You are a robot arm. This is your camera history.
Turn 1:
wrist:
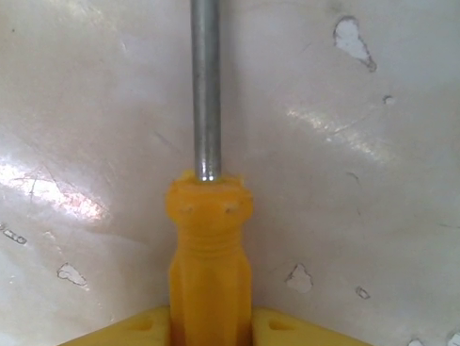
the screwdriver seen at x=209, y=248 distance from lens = 0.07 m
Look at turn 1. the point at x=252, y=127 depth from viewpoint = 0.08 m
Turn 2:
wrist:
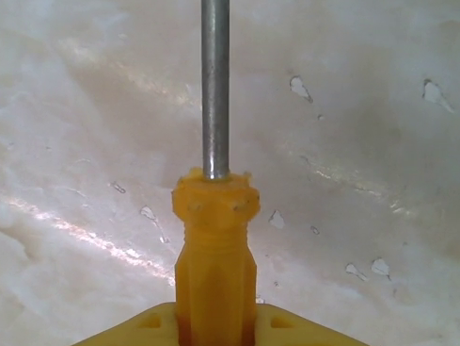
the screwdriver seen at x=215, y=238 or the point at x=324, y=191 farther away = the point at x=324, y=191
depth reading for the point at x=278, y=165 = 0.15 m
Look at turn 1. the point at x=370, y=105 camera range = 0.08 m
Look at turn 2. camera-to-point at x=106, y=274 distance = 0.16 m
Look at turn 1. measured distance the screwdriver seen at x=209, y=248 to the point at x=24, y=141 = 0.05 m
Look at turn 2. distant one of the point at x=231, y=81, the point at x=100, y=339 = the point at x=231, y=81
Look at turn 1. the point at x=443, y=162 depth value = 0.08 m
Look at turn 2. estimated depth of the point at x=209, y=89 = 0.07 m
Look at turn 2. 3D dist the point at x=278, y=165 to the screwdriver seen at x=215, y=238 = 0.09 m
